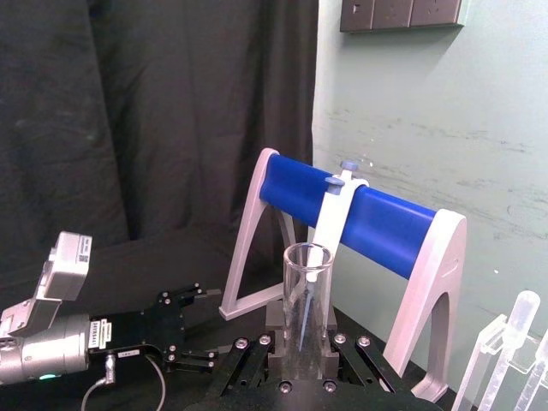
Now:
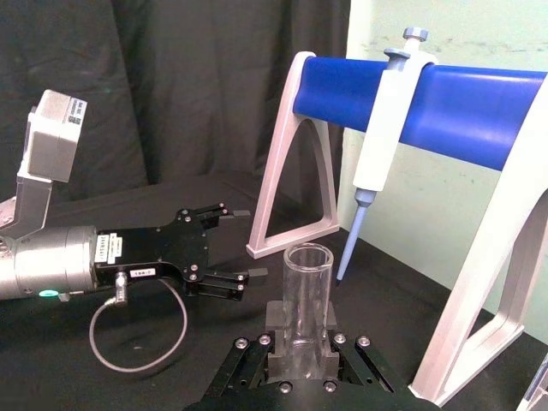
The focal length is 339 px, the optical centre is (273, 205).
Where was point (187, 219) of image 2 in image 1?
[167, 301]
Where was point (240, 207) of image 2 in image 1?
[215, 265]
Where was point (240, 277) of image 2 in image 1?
[210, 355]
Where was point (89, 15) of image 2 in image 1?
[81, 98]
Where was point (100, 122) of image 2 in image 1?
[87, 187]
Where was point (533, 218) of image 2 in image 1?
[440, 308]
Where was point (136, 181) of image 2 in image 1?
[118, 236]
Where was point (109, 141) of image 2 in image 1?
[94, 204]
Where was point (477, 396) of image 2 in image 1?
out of view
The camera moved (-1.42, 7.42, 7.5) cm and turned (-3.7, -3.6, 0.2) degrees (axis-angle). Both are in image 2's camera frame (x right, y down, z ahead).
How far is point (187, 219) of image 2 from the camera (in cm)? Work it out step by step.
Same point in image 1: (167, 301)
Lens distortion: small
With the camera's turn undone = (167, 301) rotated by (3.7, 3.6, -0.2) degrees = (192, 277)
Disparity in y = 277 - 219 = 58 px
Pixels from centre = 277 - 205 = 72 px
Depth = (focal length · move down - pixels from centre · move ahead) / disparity = (339 · 7.42 - 72 · 7.5) / 58 = (2515.38 - 540) / 58 = 1975.38 / 58 = 34.1 cm
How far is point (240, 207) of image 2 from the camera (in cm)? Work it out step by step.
Same point in image 1: (215, 265)
Lens distortion: small
With the camera's turn undone = (215, 265) rotated by (3.7, 3.6, -0.2) degrees = (237, 242)
Disparity in y = 242 - 207 = 35 px
Pixels from centre = 242 - 205 = 37 px
Depth = (focal length · move down - pixels from centre · move ahead) / disparity = (339 · 7.42 - 37 · 7.5) / 35 = (2515.38 - 277.5) / 35 = 2237.88 / 35 = 63.9 cm
